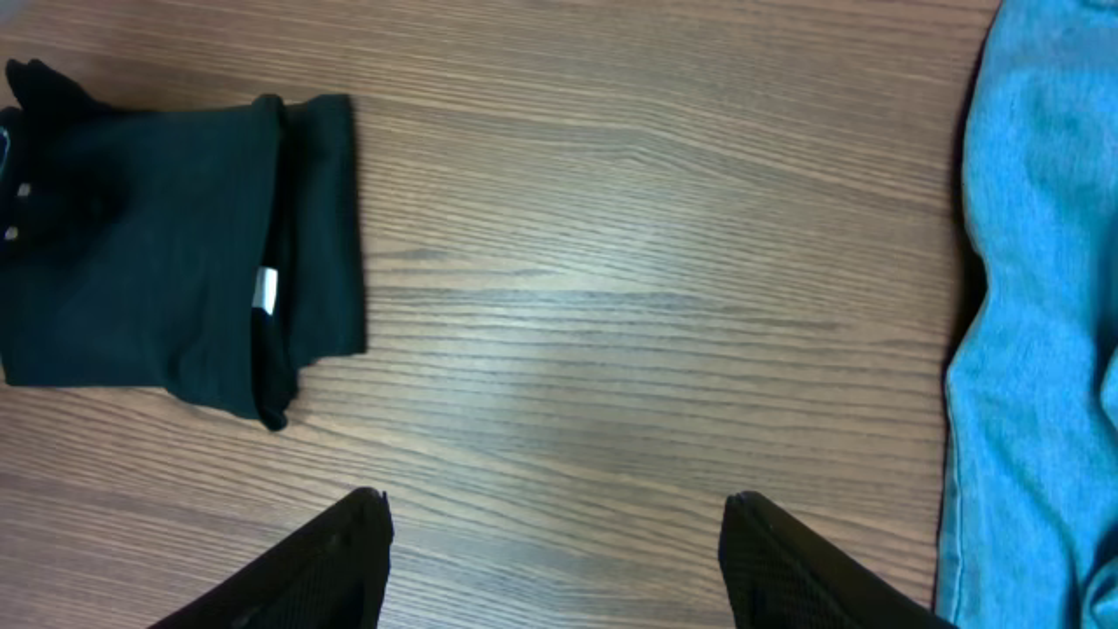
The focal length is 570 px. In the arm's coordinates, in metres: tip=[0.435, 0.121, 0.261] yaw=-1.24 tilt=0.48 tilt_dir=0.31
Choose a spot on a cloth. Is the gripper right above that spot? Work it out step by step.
Cloth: pixel (1031, 491)
Where the gripper would land: (549, 387)
Offset right in the image ≈ 0.292 m
Offset up in the image ≈ -0.059 m
Image right, in the arm's axes = (cos(yaw), sin(yaw)) = (cos(-1.24), sin(-1.24)) = (0.325, -0.946)
Image up, in the arm's axes = (-sin(yaw), cos(yaw)) = (0.946, 0.325)
Move = offset right × image right + offset up × image up = 0.292 × (0.325, -0.946) + (-0.059) × (0.946, 0.325) = (0.039, -0.295) m
Goal = tip + move = (0.435, 0.121) + (0.039, -0.295) = (0.474, -0.174) m
Distance to move = √(0.039² + (-0.295)²) = 0.298 m
Lined up (within 0.02 m)? 0.298 ≥ 0.02, so no
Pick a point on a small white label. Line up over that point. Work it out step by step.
Small white label: pixel (266, 273)
Where the gripper would land: (549, 387)
Offset right in the image ≈ -0.177 m
Offset up in the image ≈ 0.070 m
Image right, in the arm's axes = (cos(yaw), sin(yaw)) = (cos(-1.24), sin(-1.24)) = (0.325, -0.946)
Image up, in the arm's axes = (-sin(yaw), cos(yaw)) = (0.946, 0.325)
Move = offset right × image right + offset up × image up = -0.177 × (0.325, -0.946) + 0.070 × (0.946, 0.325) = (0.009, 0.190) m
Goal = tip + move = (0.435, 0.121) + (0.009, 0.190) = (0.444, 0.311) m
Distance to move = √(0.009² + 0.190²) = 0.190 m
Lined up before the move (within 0.02 m)? 0.190 ≥ 0.02, so no
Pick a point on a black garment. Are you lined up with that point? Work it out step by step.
Black garment: pixel (180, 200)
Where the gripper would land: (549, 387)
Offset right in the image ≈ -0.233 m
Offset up in the image ≈ 0.116 m
Image right, in the arm's axes = (cos(yaw), sin(yaw)) = (cos(-1.24), sin(-1.24)) = (0.325, -0.946)
Image up, in the arm's axes = (-sin(yaw), cos(yaw)) = (0.946, 0.325)
Move = offset right × image right + offset up × image up = -0.233 × (0.325, -0.946) + 0.116 × (0.946, 0.325) = (0.034, 0.258) m
Goal = tip + move = (0.435, 0.121) + (0.034, 0.258) = (0.469, 0.379) m
Distance to move = √(0.034² + 0.258²) = 0.260 m
Lined up (within 0.02 m)? 0.260 ≥ 0.02, so no
